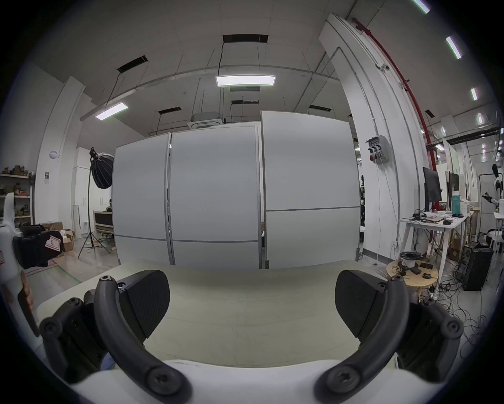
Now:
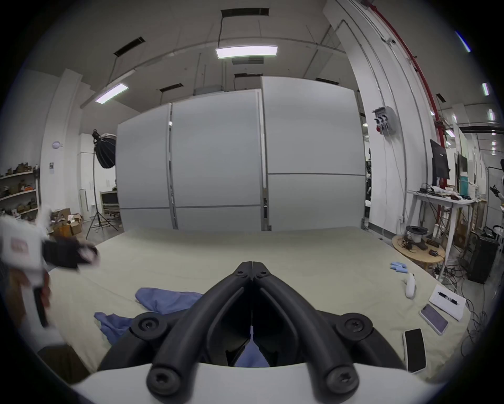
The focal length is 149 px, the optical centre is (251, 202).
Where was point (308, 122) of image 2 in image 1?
[305, 158]
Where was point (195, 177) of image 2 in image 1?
[194, 212]
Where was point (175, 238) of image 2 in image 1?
[174, 275]
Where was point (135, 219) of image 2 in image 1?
[130, 248]
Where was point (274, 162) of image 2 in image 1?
[272, 198]
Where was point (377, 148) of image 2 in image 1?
[370, 177]
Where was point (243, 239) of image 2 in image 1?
[243, 278]
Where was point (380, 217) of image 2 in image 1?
[374, 242]
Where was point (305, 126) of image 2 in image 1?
[302, 161]
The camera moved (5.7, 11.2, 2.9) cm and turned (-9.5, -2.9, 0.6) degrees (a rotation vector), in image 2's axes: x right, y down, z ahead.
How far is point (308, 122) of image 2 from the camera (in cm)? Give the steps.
In image 1: (305, 158)
Lens distortion: too large to triangulate
Estimated depth ≈ 141.0 cm
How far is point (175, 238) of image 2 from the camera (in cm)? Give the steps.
In image 1: (174, 275)
Lens distortion: too large to triangulate
Estimated depth ≈ 102.0 cm
